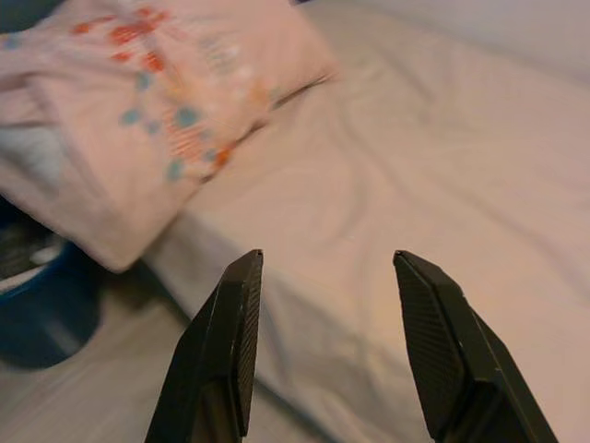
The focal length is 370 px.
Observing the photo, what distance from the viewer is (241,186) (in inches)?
21.75

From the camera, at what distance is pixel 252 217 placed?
0.512 meters

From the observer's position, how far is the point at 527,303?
1.431ft

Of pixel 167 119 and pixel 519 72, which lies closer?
pixel 167 119

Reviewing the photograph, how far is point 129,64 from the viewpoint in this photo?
50.8 cm

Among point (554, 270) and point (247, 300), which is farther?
point (554, 270)

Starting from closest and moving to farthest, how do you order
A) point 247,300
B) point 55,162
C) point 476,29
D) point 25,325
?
point 247,300 → point 55,162 → point 25,325 → point 476,29

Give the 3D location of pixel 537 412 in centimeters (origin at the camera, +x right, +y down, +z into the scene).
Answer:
(4.1, 3.3, 6.4)

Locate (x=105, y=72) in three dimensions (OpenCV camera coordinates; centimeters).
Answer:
(-25.5, -19.4, 49.3)

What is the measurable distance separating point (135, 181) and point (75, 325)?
577 mm

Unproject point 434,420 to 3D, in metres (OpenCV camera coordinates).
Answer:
(0.030, 0.045, 0.082)

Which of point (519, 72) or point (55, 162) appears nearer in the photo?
point (55, 162)

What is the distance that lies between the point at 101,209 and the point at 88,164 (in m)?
0.057

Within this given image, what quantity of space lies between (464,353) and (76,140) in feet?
1.634

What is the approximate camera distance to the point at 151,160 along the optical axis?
47.9cm

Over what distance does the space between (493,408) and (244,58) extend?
2.028ft

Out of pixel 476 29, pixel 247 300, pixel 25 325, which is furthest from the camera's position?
pixel 476 29

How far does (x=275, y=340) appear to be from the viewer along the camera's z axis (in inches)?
19.86

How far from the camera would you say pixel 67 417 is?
31.71 inches

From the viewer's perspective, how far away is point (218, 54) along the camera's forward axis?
573 millimetres

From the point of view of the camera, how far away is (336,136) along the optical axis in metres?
0.663

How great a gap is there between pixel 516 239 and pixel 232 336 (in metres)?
0.531

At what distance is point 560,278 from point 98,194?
22.88 inches
